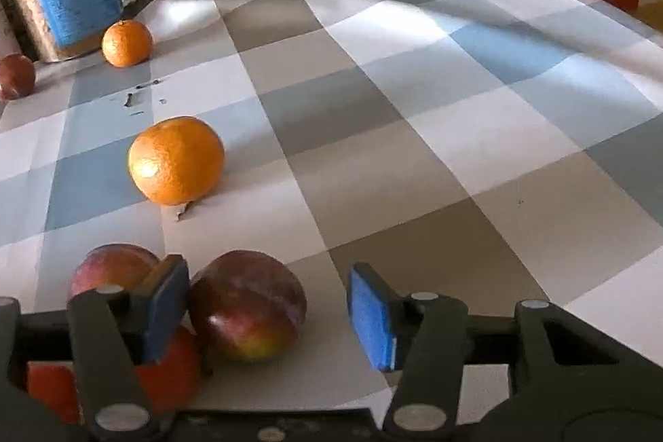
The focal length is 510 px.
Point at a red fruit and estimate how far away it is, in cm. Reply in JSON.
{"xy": [248, 305], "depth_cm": 14.5}
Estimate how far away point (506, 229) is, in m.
0.180
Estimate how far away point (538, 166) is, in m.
0.201
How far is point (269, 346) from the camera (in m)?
0.145
